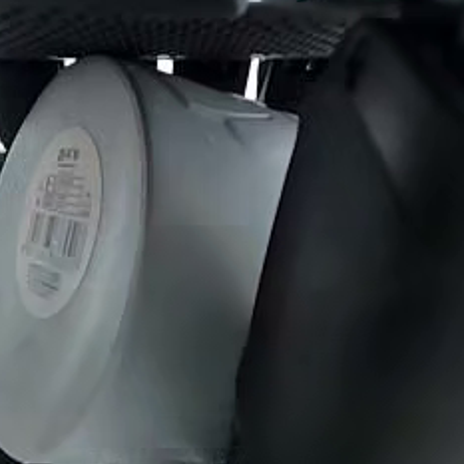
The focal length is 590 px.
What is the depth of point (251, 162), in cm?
7.9
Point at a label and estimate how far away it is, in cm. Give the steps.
Position in the image: (70, 251)
Edge pixels: (43, 318), (77, 128)
Span in the image = sqrt((77 - 43)**2 + (318 - 128)**2) = 193 px
Physical span ~ 2.6 cm
Distance from the camera = focal length * physical span / span in the image = 590 * 2.6 / 193 = 7.9 cm
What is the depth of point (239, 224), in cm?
7.6
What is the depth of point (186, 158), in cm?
7.4
